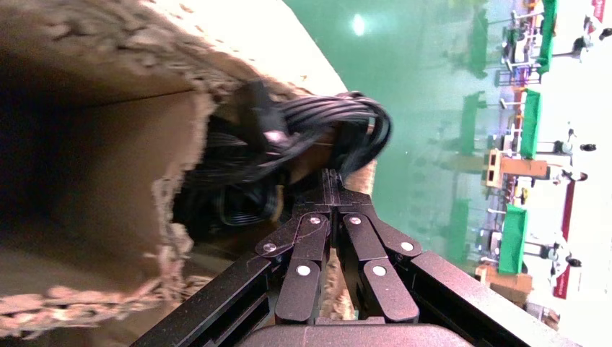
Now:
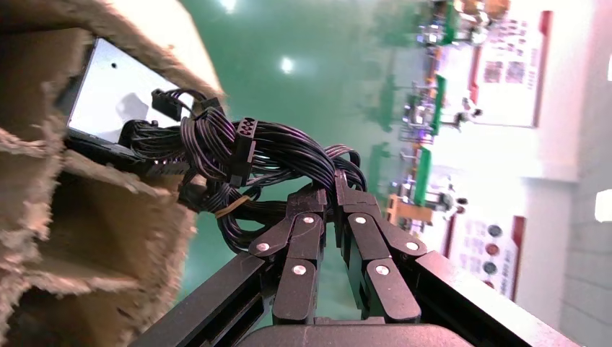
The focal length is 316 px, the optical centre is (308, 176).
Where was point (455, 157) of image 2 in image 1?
[574, 95]
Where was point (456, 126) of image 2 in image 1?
[574, 55]
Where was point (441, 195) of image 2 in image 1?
[558, 144]
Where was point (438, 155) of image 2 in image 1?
[551, 96]
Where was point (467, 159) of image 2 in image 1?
[592, 94]
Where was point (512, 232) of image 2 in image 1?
out of view
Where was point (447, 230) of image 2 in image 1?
[568, 183]
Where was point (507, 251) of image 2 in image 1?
out of view
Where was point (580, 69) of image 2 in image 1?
out of view
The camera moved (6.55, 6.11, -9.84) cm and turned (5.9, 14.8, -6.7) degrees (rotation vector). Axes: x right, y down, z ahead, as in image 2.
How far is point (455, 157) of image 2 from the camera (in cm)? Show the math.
In image 1: (574, 95)
Lens distortion: small
With the camera's turn undone = (574, 95) rotated by (-5.9, -14.8, 6.7) degrees = (459, 161)
Shift in x = 459 - 455 = 4 px, too small to triangulate
Estimated depth ~ 642.7 cm
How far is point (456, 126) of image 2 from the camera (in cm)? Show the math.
In image 1: (574, 55)
Lens distortion: small
With the camera's turn undone = (574, 55) rotated by (-5.9, -14.8, 6.7) degrees = (461, 128)
Shift in x = 461 - 456 = 5 px, too small to triangulate
Estimated depth ~ 638.8 cm
